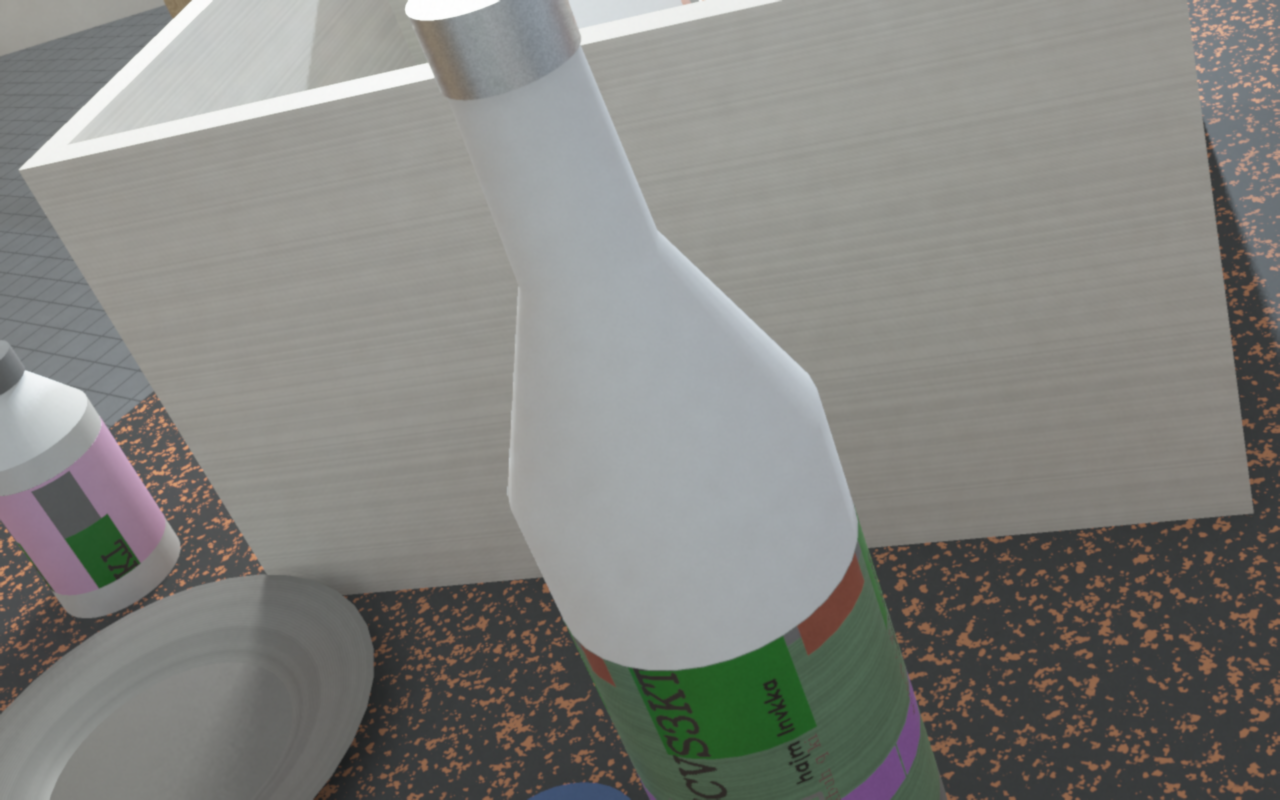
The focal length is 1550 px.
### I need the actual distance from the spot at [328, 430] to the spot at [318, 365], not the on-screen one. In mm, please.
32 millimeters

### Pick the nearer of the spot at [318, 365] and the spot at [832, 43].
the spot at [832, 43]

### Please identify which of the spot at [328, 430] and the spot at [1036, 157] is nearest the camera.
the spot at [1036, 157]

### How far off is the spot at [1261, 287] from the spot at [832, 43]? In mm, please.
270 millimeters

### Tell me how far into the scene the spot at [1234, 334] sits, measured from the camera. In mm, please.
620 millimeters

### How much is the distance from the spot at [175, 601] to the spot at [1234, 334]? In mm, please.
460 millimeters

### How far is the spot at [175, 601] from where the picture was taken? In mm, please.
680 millimeters

